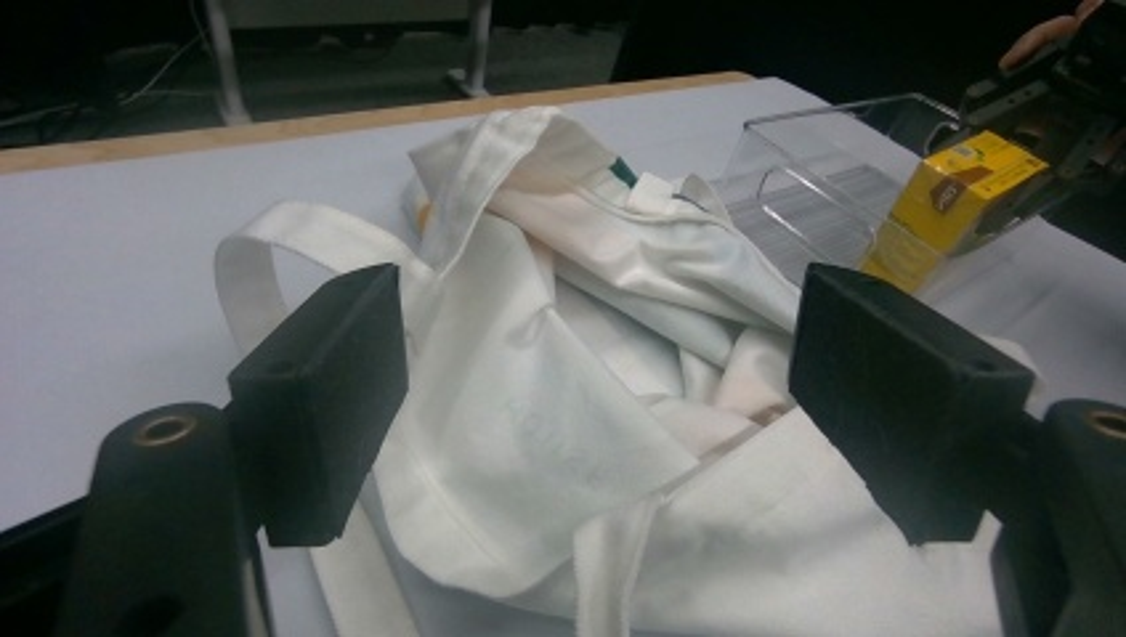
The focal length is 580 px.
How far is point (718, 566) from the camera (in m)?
0.19
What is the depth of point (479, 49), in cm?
191.6
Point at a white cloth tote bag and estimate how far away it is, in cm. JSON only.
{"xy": [620, 489], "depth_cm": 21.6}
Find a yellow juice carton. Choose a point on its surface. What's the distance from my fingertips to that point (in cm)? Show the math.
Where the fingertips would meet: pixel (588, 293), depth ~ 10.8 cm
Yellow juice carton: pixel (970, 176), depth ~ 32.1 cm
Ahead = object depth - fingertip depth = 32.1 - 10.8 = 21.3 cm
Right of the fingertips ~ 22.4 cm
Down from the fingertips ~ -7.6 cm
Distance = sqrt(ahead**2 + right**2 + down**2) = sqrt(21.3**2 + 22.4**2 + (-7.6)**2) = 31.8 cm
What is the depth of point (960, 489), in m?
0.07
